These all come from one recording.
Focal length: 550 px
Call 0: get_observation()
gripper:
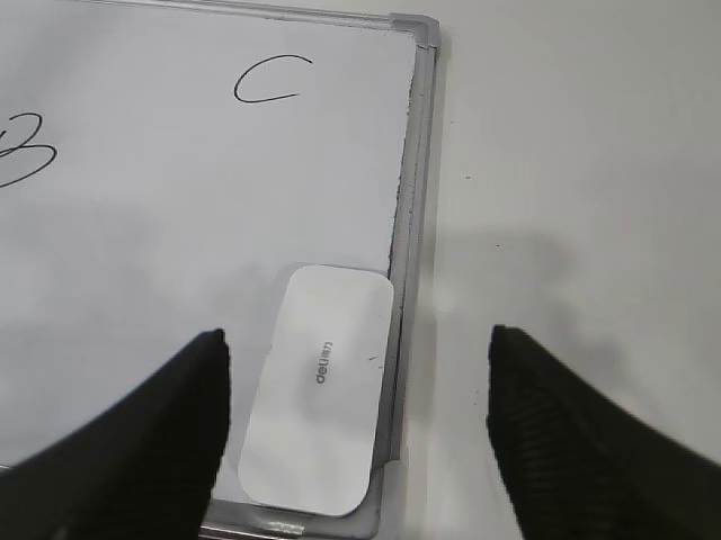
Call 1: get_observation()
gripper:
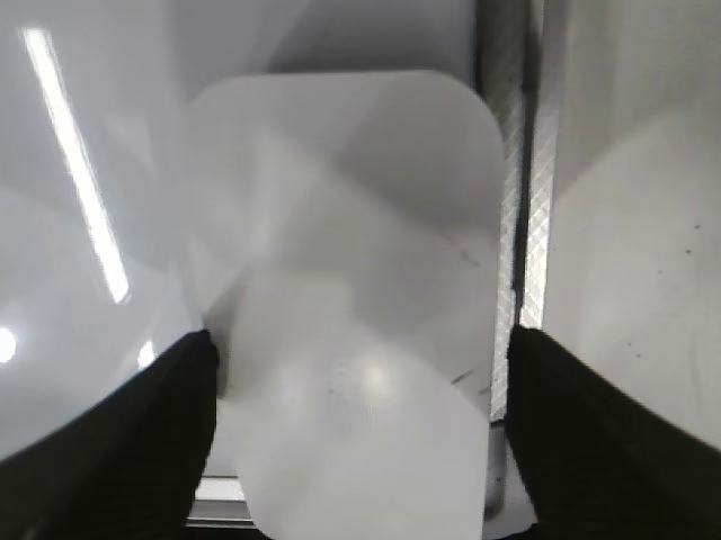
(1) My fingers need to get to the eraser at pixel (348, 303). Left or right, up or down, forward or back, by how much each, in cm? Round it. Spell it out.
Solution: Left: zero centimetres, up: two centimetres and back: zero centimetres
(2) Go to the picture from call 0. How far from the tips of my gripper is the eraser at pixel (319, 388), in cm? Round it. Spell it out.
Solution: Seventeen centimetres
